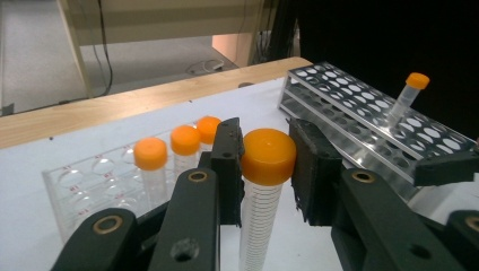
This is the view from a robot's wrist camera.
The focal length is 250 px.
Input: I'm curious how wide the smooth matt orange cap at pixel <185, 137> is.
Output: Close to 1.9 cm.
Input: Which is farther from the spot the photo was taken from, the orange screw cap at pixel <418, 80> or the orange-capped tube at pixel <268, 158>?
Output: The more distant is the orange screw cap.
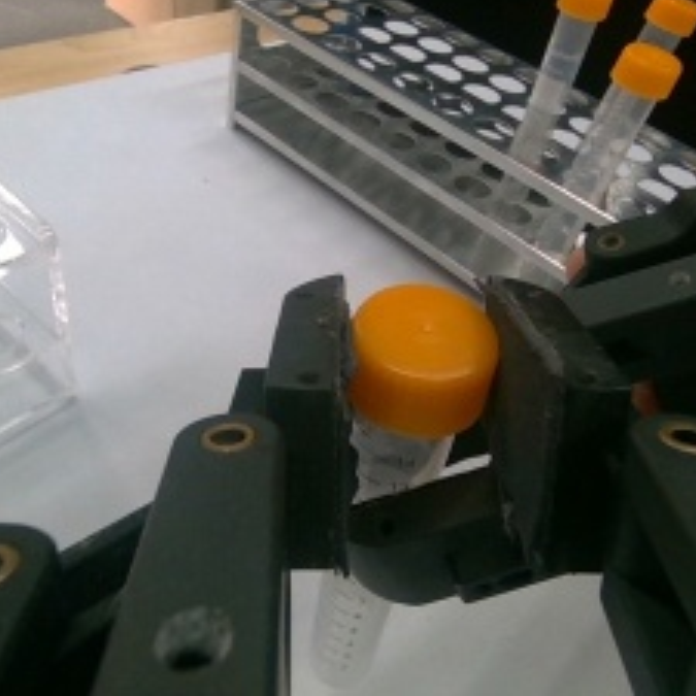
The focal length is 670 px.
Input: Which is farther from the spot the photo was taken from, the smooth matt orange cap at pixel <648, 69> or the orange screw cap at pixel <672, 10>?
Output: The more distant is the orange screw cap.
